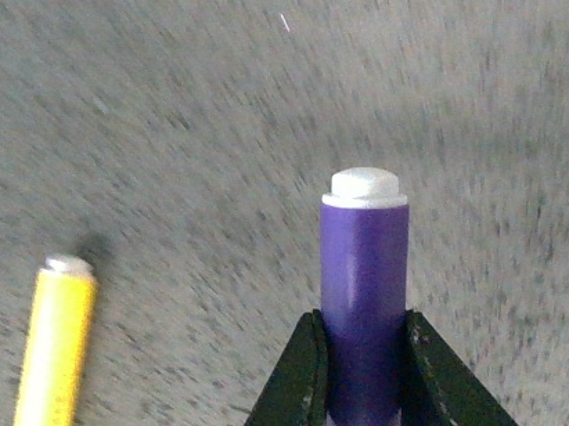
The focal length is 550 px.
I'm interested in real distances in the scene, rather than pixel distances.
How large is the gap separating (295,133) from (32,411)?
0.393 feet

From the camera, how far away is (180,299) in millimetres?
182

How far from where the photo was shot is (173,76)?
194 mm

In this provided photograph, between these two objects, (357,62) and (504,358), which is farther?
(357,62)

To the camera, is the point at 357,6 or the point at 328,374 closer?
the point at 328,374

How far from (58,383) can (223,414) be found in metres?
0.052

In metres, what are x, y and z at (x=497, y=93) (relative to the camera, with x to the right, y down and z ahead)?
(0.068, -0.038, 0.174)

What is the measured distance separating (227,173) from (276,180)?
17mm

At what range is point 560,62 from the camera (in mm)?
172

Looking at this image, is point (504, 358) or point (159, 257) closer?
point (504, 358)

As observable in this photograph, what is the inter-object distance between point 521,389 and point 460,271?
39 millimetres

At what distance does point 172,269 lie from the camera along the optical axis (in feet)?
0.604

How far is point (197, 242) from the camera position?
0.184 meters

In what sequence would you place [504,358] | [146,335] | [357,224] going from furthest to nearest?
1. [146,335]
2. [504,358]
3. [357,224]

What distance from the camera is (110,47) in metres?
0.201

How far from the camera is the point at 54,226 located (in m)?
0.194

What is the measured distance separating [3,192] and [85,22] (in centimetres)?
6.8

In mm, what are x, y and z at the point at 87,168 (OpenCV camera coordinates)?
(-68, -16, 195)

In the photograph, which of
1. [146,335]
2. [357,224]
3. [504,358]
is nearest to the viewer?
[357,224]

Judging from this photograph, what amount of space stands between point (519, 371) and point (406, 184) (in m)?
0.066

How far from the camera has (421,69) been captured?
7.06 inches

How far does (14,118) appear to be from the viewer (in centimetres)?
20.3

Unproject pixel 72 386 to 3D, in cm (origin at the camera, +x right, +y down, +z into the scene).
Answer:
(-6.8, 5.6, 17.8)
